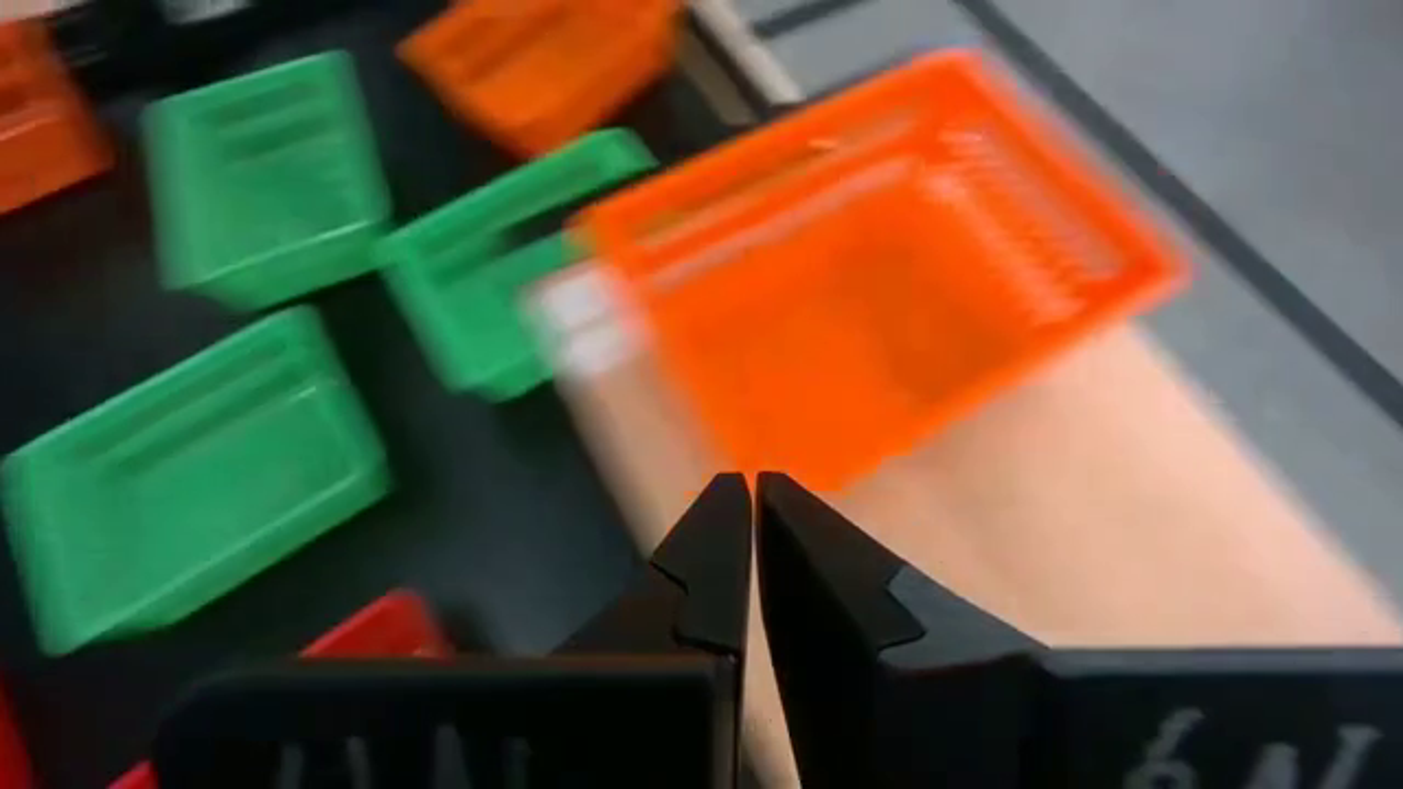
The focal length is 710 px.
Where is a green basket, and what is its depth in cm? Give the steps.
Pixel: (187, 483)
Edges: (131, 391), (233, 585)
Span in pixels = √((233 − 131)² + (585 − 391)²) = 219 px
Physical span ≈ 12.1 cm
Depth = focal length × physical span ÷ span in pixels = 710 × 12.1 ÷ 219 = 39.2 cm
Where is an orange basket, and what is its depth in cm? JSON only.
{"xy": [533, 64], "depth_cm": 51.3}
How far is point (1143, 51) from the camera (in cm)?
153.3
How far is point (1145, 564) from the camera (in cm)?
29.1
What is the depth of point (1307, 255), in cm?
129.3
